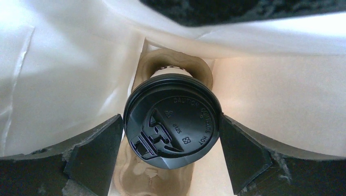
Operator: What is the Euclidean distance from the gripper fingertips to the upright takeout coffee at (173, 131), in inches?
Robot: 0.6 in.
